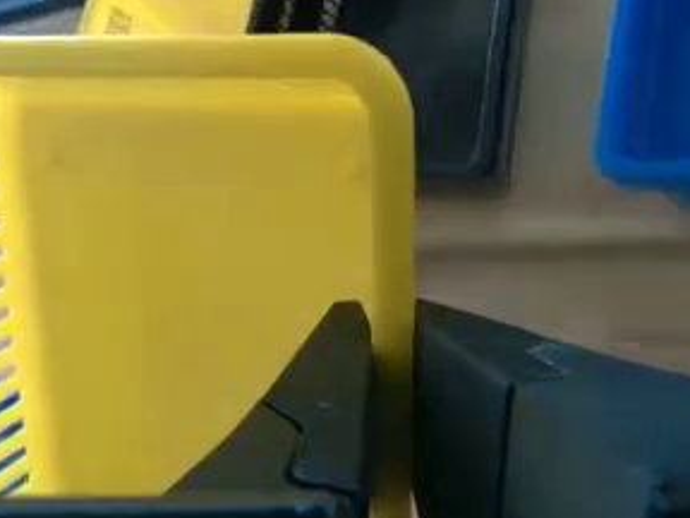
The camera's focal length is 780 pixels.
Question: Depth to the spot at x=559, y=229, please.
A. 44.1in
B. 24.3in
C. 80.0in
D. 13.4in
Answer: D. 13.4in

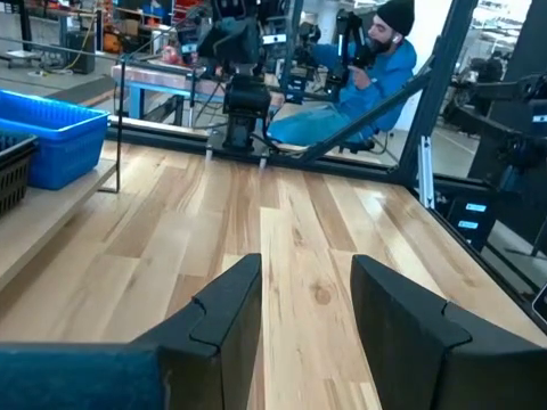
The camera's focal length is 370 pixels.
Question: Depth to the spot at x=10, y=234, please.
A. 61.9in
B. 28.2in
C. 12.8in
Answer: C. 12.8in

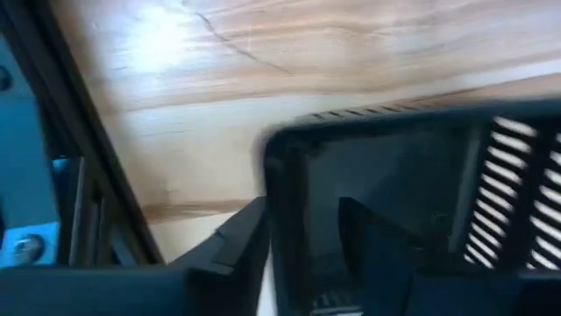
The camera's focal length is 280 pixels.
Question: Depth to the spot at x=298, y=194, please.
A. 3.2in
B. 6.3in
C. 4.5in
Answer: B. 6.3in

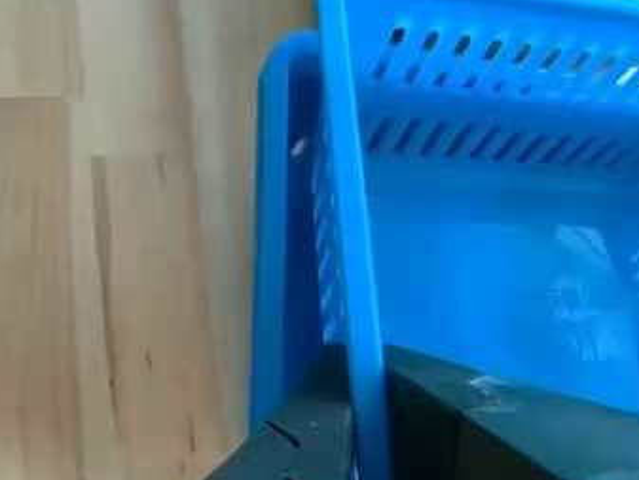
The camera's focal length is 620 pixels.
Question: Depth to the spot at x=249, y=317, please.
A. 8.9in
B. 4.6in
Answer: A. 8.9in

